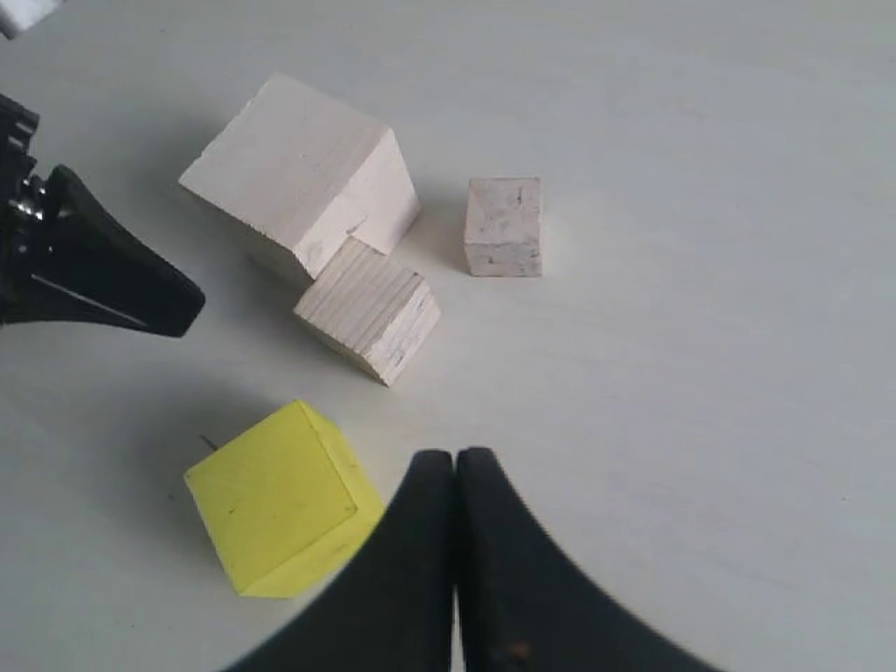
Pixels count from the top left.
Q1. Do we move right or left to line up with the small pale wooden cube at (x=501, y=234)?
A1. Right, that's it.

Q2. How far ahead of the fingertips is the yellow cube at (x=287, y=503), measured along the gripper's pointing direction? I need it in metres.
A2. Something like 0.148 m.

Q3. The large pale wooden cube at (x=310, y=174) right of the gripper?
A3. No

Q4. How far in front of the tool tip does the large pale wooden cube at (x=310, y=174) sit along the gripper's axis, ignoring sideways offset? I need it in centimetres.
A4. 23.9 cm along the approach axis.

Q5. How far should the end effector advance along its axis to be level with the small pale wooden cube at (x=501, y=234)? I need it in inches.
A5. 9.6 in more.

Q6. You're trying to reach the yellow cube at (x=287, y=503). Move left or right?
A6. I'd say left.

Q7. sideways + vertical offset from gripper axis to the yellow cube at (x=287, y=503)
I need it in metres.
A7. You'd move 0.067 m left and 0.108 m down.

